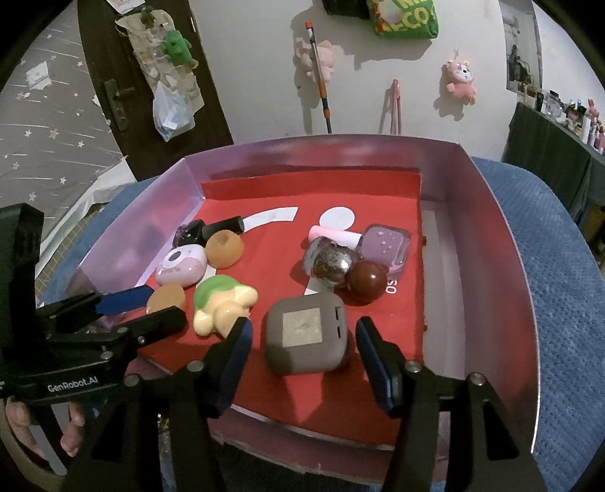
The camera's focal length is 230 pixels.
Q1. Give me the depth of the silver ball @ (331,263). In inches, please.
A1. Maybe 5.9 in.

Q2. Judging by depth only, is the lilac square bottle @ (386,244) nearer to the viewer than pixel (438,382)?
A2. No.

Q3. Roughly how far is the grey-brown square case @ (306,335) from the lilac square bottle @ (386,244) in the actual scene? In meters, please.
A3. Best guess: 0.082 m.

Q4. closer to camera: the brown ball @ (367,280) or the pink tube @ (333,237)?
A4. It's the brown ball.

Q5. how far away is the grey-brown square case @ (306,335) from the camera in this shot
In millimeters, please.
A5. I'd estimate 122 mm.

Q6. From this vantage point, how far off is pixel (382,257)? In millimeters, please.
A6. Estimated at 146 mm.

